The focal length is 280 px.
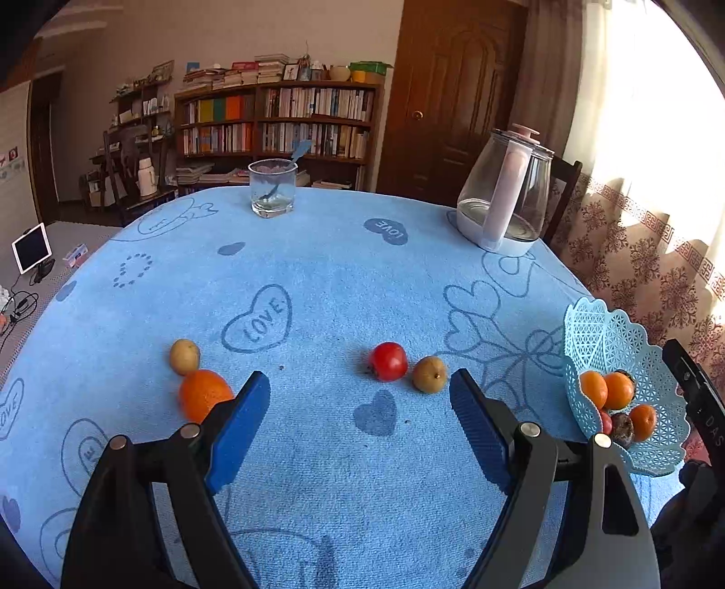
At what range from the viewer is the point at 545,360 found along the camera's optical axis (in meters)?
0.232

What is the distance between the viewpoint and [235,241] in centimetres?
32.1

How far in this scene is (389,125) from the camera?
64.90 inches

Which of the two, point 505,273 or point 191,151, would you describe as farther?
point 191,151

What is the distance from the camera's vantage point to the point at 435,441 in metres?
0.167

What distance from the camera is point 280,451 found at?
15.1 centimetres

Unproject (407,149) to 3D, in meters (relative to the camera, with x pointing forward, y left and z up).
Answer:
(1.730, -0.334, 1.039)

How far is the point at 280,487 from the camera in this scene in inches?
5.20

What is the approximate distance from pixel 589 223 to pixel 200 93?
8.258 feet

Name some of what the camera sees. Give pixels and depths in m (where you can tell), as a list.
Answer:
- yellow-brown fruit [429, 374]: 0.189 m
- red tomato [387, 361]: 0.194 m
- small yellow fruit [185, 356]: 0.170 m
- glass kettle [507, 190]
- spoon [302, 149]: 0.326 m

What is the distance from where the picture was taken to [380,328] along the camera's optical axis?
0.246 m

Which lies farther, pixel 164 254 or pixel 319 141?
pixel 319 141

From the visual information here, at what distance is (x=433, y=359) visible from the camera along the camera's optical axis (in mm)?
196

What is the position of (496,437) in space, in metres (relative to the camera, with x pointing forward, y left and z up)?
(0.068, -0.041, -0.041)

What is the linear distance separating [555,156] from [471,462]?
1.272m

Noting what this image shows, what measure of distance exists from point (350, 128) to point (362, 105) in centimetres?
17.8

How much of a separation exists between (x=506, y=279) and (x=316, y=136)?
1.742 meters

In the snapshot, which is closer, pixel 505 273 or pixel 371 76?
pixel 505 273
